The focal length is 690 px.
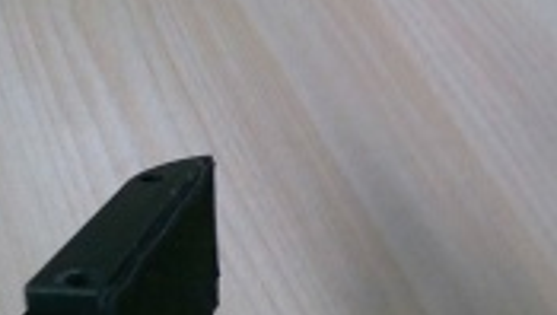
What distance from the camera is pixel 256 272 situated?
0.159 meters

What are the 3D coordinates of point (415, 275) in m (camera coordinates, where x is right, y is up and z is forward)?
(0.030, -0.026, 0.149)

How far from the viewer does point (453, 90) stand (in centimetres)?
15.9

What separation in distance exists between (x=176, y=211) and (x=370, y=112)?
0.085 meters

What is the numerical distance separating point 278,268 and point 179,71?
58 millimetres

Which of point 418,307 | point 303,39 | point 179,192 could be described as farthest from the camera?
point 303,39

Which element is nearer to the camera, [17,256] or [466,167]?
[466,167]

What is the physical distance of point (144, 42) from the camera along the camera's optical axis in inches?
7.31

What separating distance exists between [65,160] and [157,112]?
1.03 inches

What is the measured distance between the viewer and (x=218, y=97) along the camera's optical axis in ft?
0.575

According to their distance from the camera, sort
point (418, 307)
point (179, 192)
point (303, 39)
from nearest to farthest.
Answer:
point (179, 192) → point (418, 307) → point (303, 39)

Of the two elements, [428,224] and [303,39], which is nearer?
[428,224]

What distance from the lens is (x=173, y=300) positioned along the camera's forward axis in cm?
8.4

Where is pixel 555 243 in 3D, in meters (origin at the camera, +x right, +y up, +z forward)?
(0.059, -0.019, 0.142)

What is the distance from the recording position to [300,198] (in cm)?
16.1

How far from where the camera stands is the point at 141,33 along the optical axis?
0.187 metres

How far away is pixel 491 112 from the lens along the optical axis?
0.508 ft

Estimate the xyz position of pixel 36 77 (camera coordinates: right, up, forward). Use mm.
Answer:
(-63, 21, 191)

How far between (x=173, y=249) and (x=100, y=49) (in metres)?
0.117

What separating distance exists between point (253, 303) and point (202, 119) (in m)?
0.047

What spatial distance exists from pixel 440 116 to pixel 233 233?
55 millimetres

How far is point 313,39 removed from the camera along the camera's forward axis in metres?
0.173
